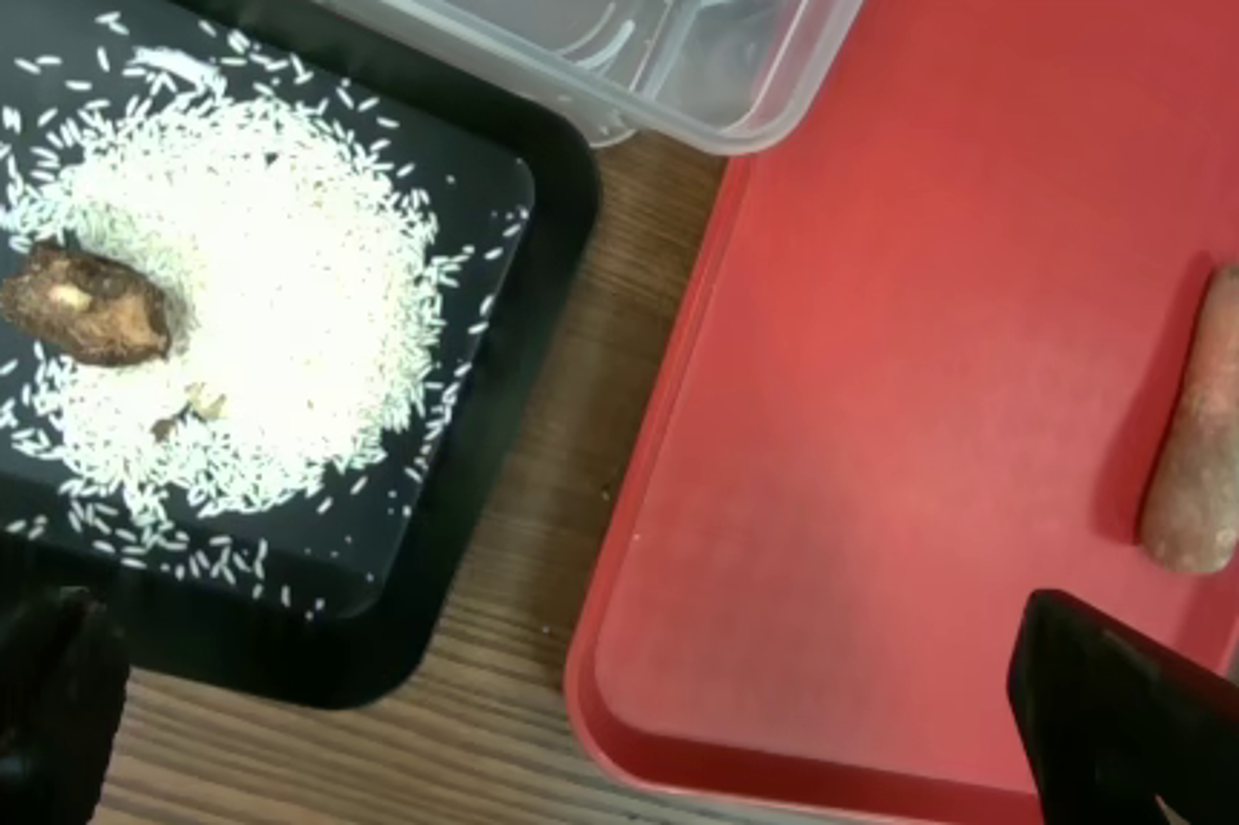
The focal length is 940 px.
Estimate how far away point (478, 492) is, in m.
0.298
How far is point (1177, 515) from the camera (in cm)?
37.3
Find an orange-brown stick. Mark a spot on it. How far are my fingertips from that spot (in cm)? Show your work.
Where the fingertips would meet: pixel (558, 640), depth ~ 9.5 cm
Orange-brown stick: pixel (1188, 513), depth ~ 37.0 cm
Forward = object depth - fingertip depth = 37.0 - 9.5 = 27.5 cm
Right of the fingertips ~ 25.0 cm
Down from the fingertips ~ 4.8 cm
Distance = sqrt(forward**2 + right**2 + down**2) = sqrt(27.5**2 + 25.0**2 + 4.8**2) = 37.5 cm
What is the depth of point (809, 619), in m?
0.358
